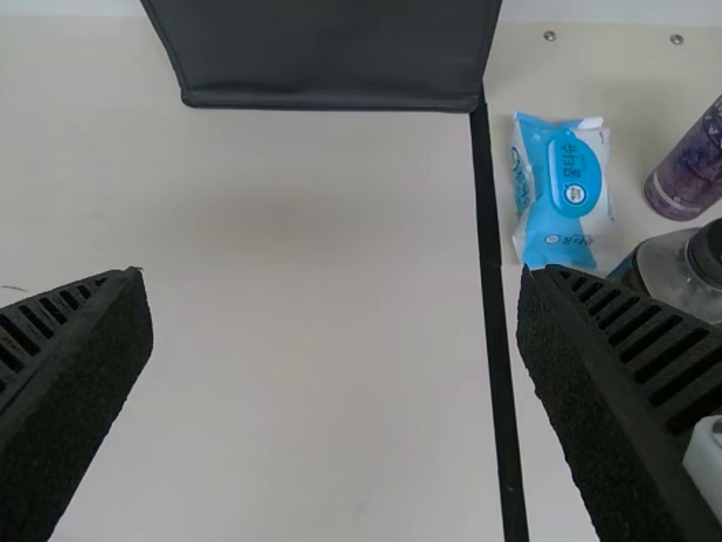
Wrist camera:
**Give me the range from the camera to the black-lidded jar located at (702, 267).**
roughly 299 mm

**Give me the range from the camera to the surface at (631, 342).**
roughly 84 mm

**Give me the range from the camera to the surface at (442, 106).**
roughly 525 mm

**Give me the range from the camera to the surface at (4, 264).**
roughly 476 mm

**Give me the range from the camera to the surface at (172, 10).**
roughly 431 mm

